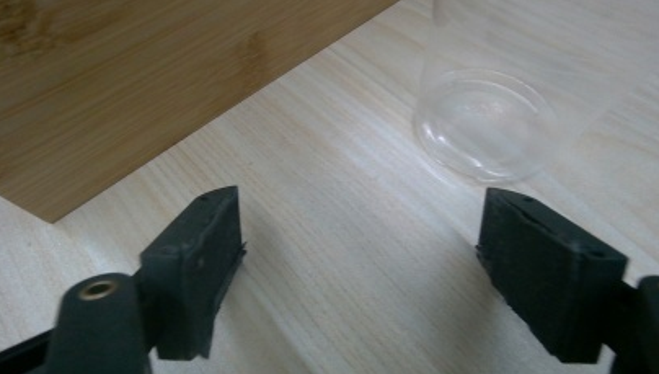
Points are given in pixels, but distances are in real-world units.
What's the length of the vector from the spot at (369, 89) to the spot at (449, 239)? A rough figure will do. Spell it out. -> Seven centimetres
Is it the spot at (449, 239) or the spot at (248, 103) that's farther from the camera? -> The spot at (248, 103)
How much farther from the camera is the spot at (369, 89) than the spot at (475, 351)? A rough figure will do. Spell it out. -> Five centimetres
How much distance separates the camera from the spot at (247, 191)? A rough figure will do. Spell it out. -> Twelve centimetres
